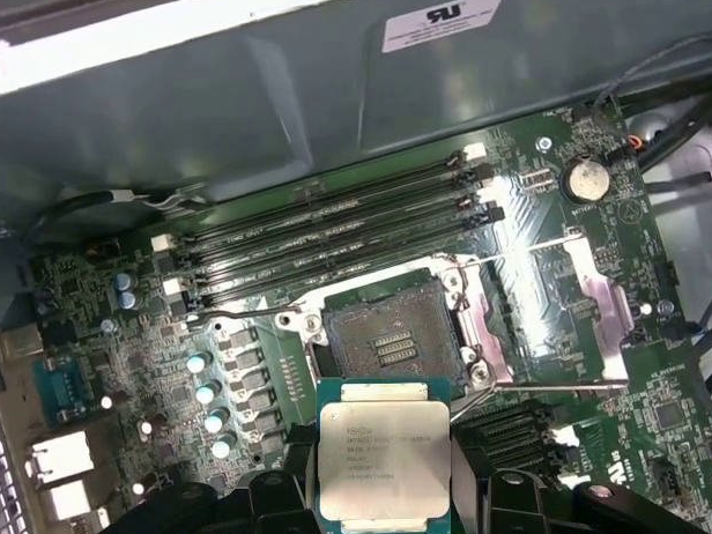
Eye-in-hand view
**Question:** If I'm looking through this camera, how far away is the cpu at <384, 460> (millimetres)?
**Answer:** Close to 141 millimetres.

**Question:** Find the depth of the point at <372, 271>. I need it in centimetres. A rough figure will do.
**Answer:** About 22 centimetres from the camera.

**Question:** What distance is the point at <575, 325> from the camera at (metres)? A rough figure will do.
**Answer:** Around 0.23 metres.

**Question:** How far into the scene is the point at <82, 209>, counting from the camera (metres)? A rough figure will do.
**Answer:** I'd say 0.18 metres.

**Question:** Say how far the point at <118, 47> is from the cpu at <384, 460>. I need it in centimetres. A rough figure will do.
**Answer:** About 13 centimetres apart.

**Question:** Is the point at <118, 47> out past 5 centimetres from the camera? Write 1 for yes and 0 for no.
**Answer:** 1

